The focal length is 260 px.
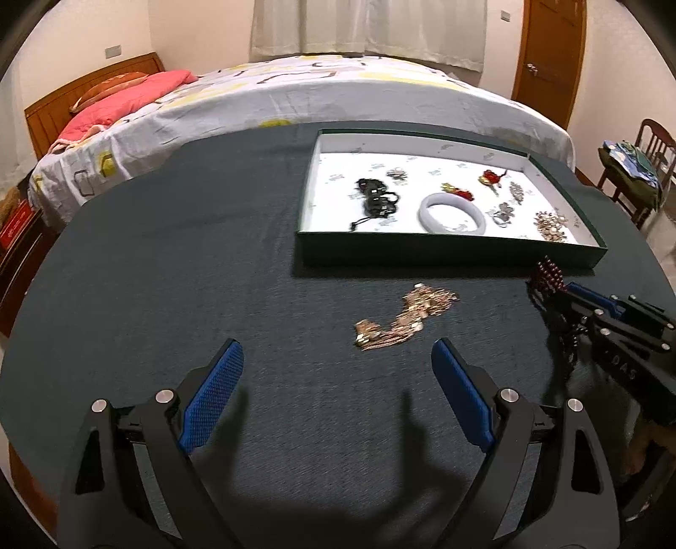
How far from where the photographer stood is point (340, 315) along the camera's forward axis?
171 mm

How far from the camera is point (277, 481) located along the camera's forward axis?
103 mm

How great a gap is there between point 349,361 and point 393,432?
5.1 centimetres

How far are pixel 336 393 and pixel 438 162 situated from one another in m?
0.312

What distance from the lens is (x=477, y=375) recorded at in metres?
0.079

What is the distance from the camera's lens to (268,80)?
546 mm

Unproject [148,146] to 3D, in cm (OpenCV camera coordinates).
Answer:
(-50.3, -33.4, 49.2)

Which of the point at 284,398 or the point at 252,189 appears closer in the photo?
the point at 284,398

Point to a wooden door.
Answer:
[549, 55]

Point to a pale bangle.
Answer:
[452, 212]

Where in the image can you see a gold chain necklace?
(402, 317)

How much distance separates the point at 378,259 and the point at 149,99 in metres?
1.342

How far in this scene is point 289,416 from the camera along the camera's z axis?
12.8 cm

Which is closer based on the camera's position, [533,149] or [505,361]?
[505,361]

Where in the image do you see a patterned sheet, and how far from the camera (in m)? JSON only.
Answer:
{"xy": [296, 93], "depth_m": 0.462}

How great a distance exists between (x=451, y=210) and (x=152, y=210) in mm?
350

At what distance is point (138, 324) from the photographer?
162mm

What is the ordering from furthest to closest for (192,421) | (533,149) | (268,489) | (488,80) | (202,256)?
(488,80) → (533,149) → (202,256) → (268,489) → (192,421)

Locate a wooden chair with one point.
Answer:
[644, 133]

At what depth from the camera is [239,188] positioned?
0.274m

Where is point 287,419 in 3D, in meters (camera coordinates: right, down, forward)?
(-0.029, 0.082, 0.127)

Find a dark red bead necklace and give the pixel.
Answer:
[549,275]

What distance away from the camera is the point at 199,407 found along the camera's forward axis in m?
0.068
